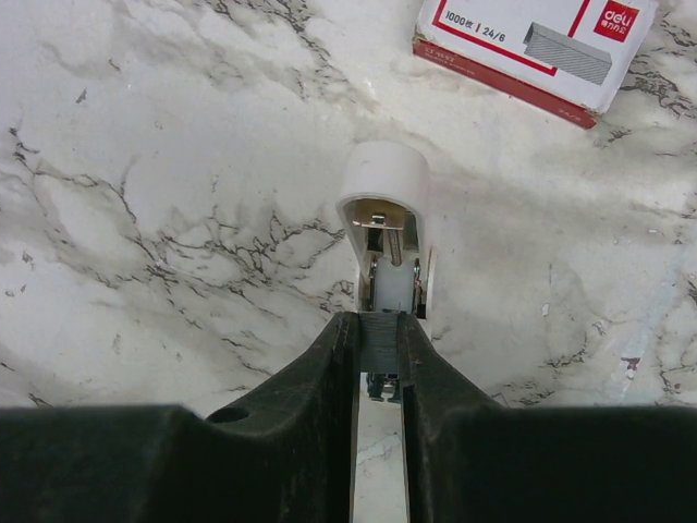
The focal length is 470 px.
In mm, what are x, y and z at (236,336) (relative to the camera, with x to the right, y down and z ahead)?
(-46, 31, 203)

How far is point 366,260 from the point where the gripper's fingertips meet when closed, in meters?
0.022

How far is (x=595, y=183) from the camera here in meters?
0.160

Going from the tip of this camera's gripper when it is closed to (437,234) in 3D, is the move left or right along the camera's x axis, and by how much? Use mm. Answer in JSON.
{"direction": "right", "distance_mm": 24}

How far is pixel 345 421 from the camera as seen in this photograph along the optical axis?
0.345 ft

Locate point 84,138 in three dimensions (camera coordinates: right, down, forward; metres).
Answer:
(-0.107, -0.050, 0.204)

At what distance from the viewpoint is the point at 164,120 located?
195mm

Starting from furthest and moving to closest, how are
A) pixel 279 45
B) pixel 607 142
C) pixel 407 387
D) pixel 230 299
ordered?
pixel 230 299 → pixel 279 45 → pixel 607 142 → pixel 407 387

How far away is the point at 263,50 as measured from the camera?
0.181 m

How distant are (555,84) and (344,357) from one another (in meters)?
0.109

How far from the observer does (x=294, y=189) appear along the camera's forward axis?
18.7 centimetres

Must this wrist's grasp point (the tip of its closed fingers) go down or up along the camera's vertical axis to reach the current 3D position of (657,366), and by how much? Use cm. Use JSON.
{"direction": "down", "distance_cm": 2.0}

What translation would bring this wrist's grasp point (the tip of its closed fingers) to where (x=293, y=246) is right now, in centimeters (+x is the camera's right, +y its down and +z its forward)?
(-3.1, -2.6, 4.2)

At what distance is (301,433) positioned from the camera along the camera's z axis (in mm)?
63

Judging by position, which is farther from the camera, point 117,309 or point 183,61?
point 117,309

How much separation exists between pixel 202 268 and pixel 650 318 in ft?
0.579

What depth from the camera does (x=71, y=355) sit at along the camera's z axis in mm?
224

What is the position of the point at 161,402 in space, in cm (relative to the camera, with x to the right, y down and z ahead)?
(-8.3, 6.3, 21.9)

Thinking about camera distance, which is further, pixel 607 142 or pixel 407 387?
pixel 607 142

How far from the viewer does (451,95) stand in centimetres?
16.7

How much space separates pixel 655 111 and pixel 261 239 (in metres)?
0.152

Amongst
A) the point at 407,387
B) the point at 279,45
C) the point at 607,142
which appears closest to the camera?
the point at 407,387

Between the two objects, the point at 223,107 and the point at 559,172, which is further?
the point at 223,107

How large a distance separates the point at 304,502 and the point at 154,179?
16.7cm

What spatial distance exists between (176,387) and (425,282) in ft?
0.425

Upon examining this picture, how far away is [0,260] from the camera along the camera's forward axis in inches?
8.82

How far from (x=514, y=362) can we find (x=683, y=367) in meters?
0.062
